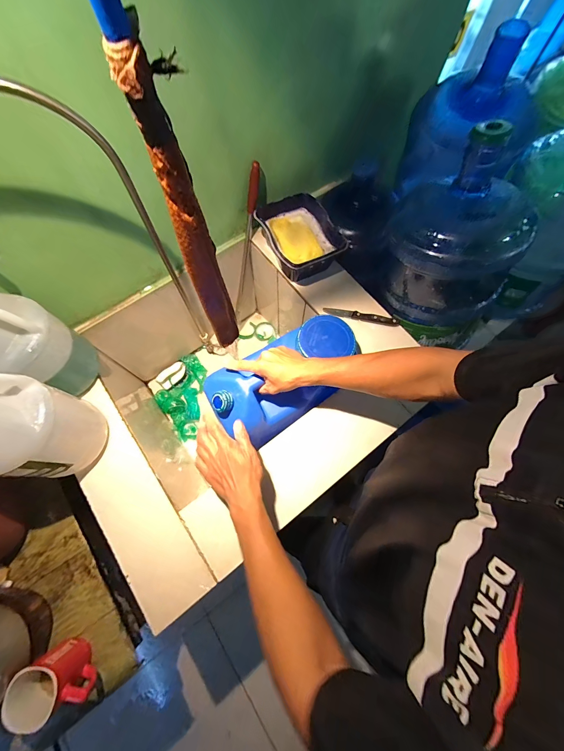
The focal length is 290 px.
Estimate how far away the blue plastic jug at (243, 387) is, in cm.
60.6
